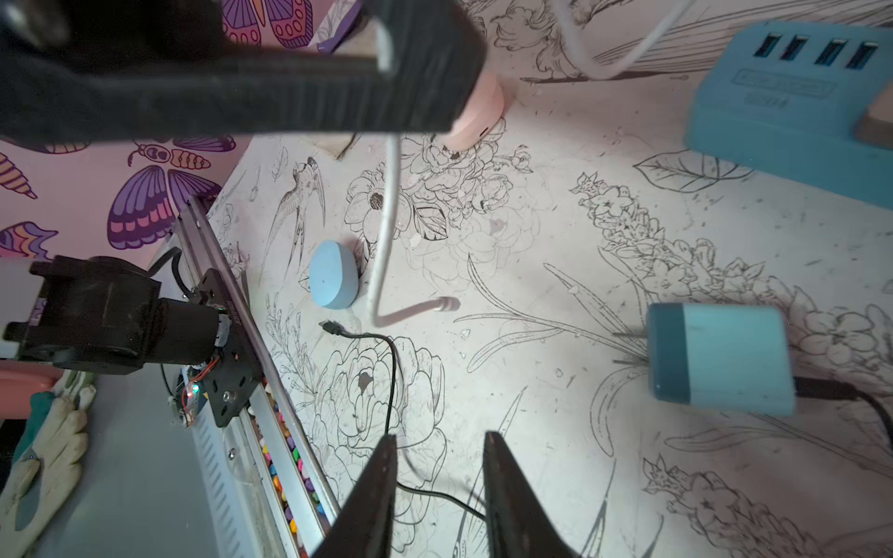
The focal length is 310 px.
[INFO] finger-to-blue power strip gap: 20.6 cm
